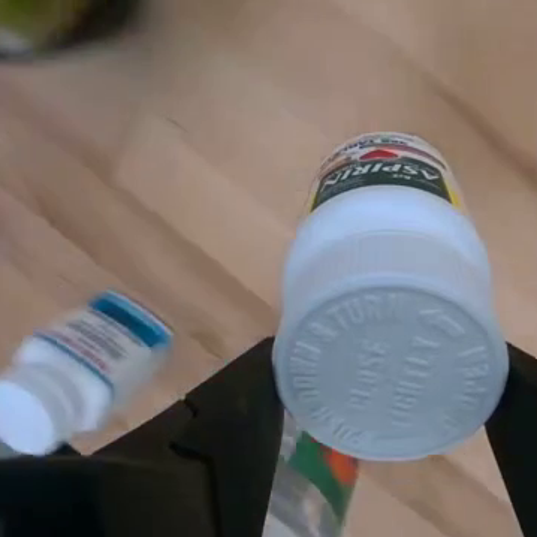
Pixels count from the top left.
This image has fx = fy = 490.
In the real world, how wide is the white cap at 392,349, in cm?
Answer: 4.0
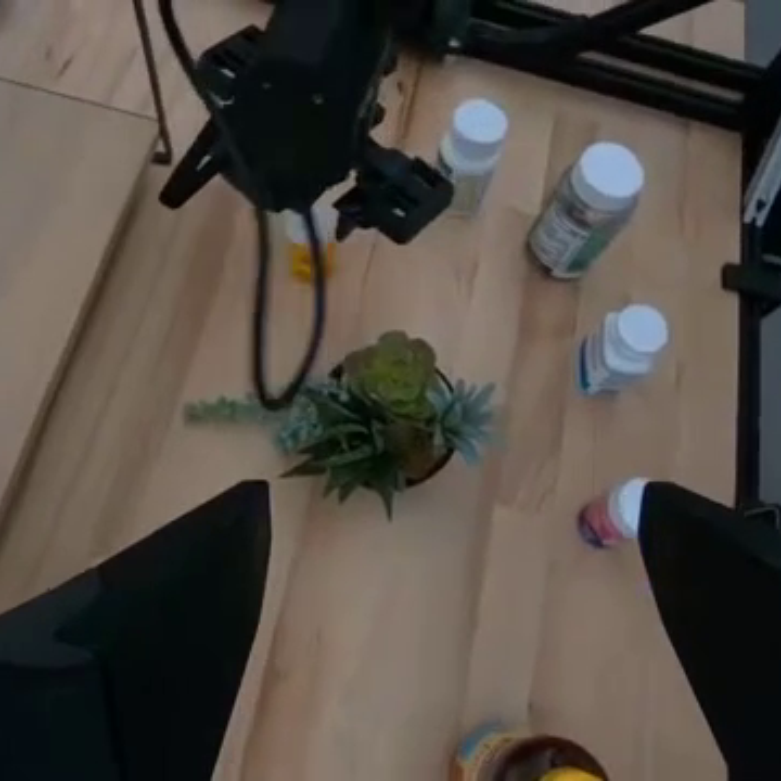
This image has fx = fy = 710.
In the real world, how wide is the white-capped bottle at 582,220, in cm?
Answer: 5.9
